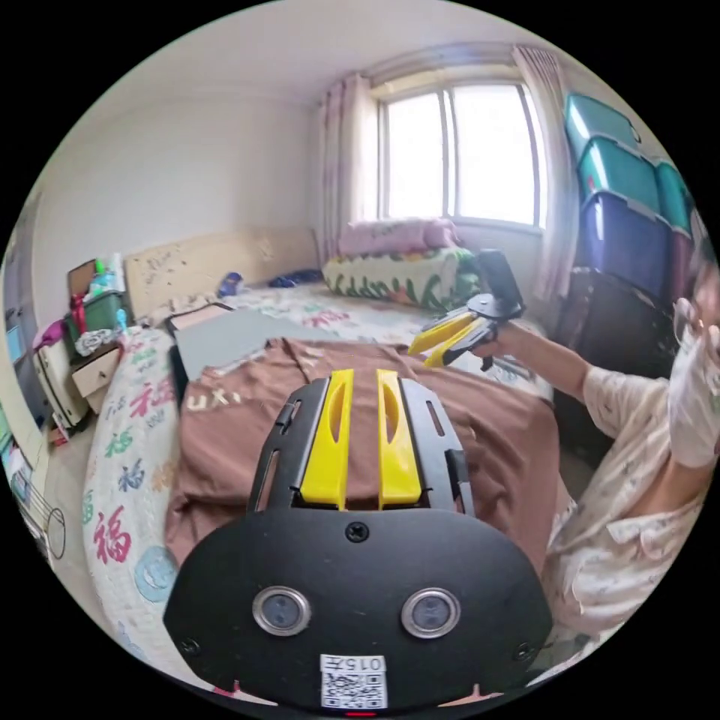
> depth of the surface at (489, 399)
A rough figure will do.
About 659 mm.
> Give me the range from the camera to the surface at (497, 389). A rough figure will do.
About 709 mm.
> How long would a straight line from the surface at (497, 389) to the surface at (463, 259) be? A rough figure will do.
About 1396 mm.
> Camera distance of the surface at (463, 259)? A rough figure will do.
About 1584 mm.
